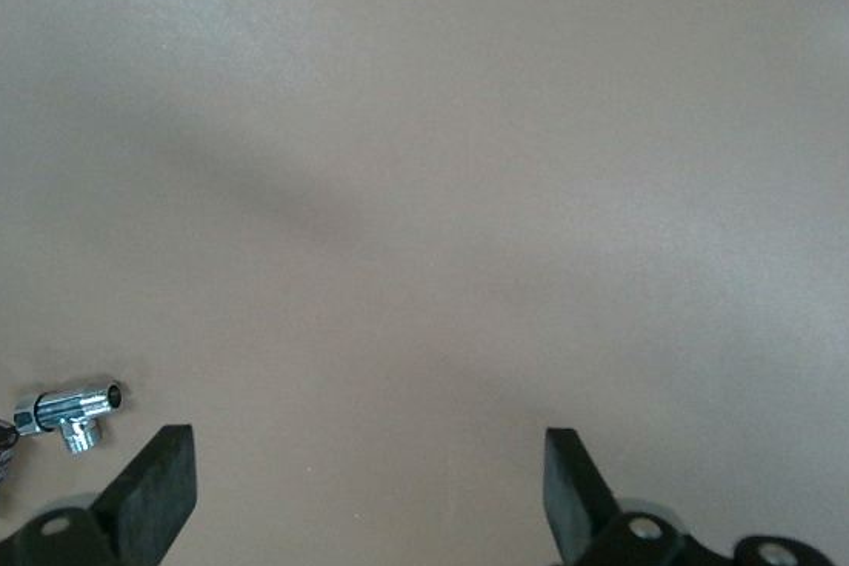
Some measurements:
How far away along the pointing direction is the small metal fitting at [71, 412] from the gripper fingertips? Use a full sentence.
Counting only the direction the gripper points, the small metal fitting at [71, 412] is ahead of the jaw tips by 18.5 cm.
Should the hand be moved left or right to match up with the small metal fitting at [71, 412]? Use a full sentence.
The lateral correction needed for the small metal fitting at [71, 412] is to the left.
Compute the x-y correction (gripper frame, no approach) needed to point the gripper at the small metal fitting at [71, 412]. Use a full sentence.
To line the gripper up with the small metal fitting at [71, 412] in its own frame, it should move 19.1 cm left and 6.1 cm down.
